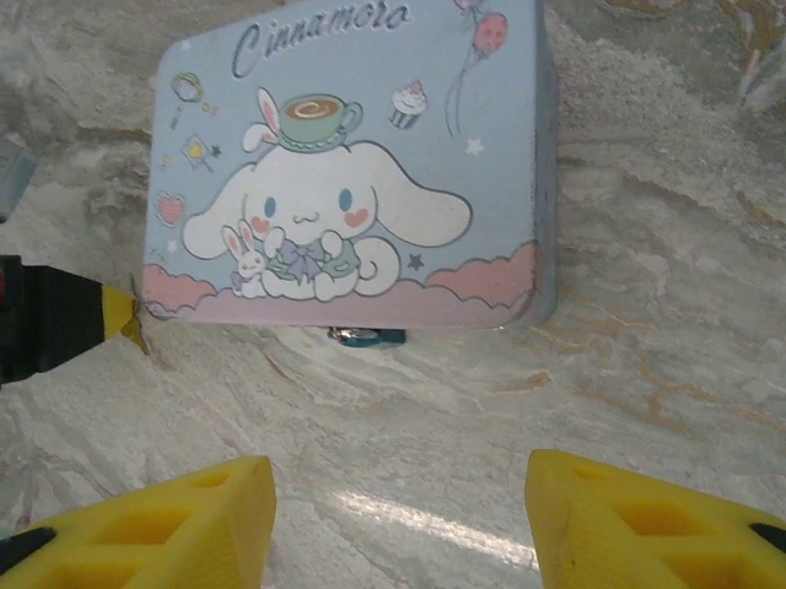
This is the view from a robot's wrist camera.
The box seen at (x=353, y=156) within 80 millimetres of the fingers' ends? no
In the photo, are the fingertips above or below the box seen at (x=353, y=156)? below
